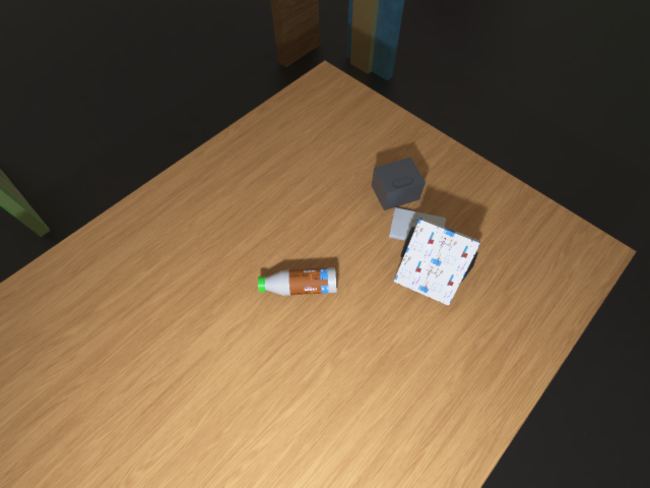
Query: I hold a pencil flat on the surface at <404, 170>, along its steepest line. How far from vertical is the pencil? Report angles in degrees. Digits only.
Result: 90
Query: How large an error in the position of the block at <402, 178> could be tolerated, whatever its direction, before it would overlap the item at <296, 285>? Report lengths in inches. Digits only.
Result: 7.5
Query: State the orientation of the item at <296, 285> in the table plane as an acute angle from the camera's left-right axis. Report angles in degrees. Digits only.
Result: 3
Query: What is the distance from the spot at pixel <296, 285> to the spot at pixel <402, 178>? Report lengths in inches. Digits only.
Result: 12.8
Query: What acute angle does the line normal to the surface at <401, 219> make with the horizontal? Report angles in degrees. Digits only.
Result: 90
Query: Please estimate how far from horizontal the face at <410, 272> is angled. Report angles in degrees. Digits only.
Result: 55
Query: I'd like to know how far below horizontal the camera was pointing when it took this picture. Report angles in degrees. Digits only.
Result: 61
